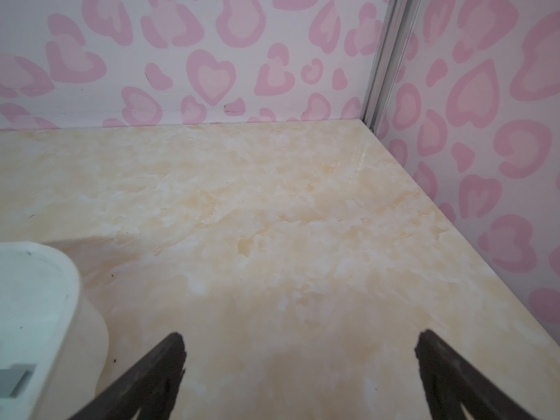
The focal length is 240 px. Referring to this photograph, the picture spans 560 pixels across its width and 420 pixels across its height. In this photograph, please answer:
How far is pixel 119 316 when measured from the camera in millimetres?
179

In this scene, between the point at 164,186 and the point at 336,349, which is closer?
the point at 336,349

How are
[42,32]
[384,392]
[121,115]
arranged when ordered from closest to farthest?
[384,392], [42,32], [121,115]

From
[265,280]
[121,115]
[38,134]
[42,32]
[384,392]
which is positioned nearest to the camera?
[384,392]

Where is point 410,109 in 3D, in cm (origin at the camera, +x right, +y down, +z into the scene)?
(22.2, -16.0, 38.2)

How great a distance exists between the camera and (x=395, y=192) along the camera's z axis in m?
0.295

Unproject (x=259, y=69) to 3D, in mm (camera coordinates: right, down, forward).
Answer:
(-31, -215, 388)

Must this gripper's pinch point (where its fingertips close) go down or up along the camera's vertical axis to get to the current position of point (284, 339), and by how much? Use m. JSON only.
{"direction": "down", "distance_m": 0.038}

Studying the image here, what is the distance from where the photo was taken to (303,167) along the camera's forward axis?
32.6cm

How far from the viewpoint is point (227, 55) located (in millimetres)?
370

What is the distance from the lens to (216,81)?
15.37 inches

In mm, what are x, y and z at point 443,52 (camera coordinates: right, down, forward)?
(230, -207, 311)

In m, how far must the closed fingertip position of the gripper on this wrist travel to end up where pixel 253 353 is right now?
0.085

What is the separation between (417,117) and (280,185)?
0.860ft

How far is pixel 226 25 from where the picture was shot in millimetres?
345

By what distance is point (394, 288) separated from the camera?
0.205 metres

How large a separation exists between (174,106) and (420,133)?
16.01 inches

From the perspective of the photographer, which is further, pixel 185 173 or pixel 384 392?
pixel 185 173

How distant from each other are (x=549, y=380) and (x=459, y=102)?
0.965ft

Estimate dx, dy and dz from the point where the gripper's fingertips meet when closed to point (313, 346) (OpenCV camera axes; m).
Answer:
(0.018, 0.042, 0.076)

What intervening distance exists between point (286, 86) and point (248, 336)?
0.378m

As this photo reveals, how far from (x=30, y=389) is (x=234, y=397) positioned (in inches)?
3.69

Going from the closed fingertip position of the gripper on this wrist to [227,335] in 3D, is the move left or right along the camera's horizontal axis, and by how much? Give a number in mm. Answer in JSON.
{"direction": "left", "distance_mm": 44}

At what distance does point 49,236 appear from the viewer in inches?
9.14

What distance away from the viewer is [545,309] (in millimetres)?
226

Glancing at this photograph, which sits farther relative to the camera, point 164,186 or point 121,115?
point 121,115

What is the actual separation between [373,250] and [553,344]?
0.156m
